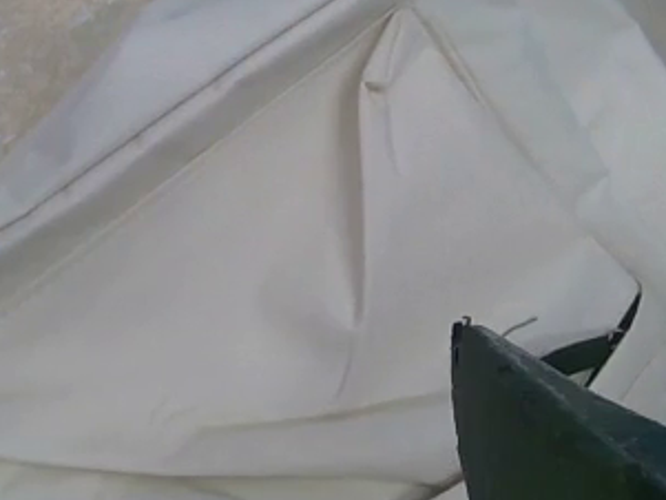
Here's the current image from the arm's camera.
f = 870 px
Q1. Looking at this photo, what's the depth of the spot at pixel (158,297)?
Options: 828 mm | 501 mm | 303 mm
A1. 303 mm

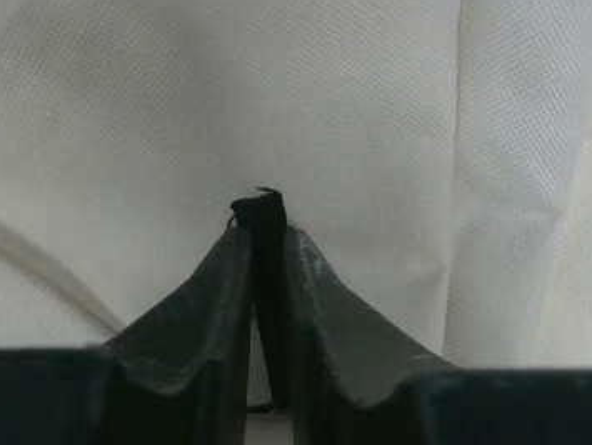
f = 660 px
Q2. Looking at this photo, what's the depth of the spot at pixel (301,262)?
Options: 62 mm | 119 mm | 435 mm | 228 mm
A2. 119 mm

